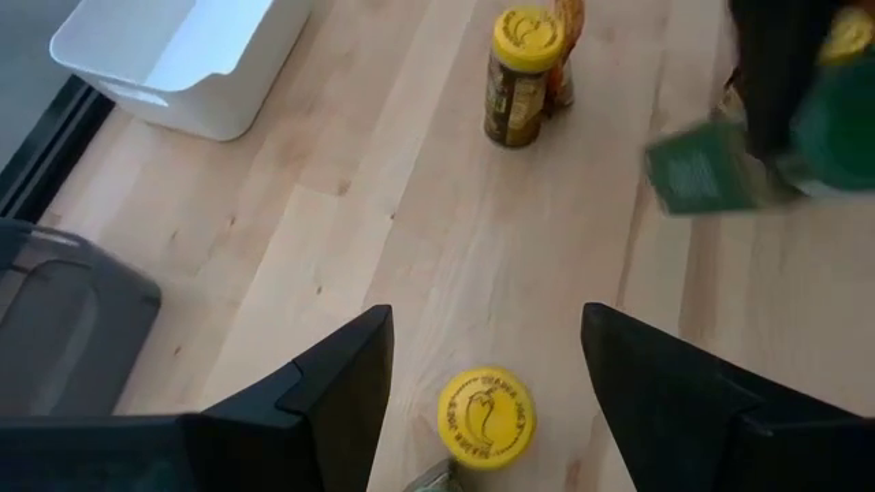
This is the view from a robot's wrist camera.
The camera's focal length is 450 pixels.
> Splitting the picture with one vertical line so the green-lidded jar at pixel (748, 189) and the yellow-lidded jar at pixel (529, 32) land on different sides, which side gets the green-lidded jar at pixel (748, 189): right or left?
right
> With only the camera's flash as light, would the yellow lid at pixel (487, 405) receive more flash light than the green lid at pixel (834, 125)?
no
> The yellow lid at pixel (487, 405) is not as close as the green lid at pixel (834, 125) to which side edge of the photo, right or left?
right
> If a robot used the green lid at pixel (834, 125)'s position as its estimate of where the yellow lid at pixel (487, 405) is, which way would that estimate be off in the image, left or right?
right
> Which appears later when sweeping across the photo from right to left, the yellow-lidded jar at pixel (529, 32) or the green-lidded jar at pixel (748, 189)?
the yellow-lidded jar
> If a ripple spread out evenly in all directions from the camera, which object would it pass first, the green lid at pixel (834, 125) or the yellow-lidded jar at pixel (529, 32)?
the green lid
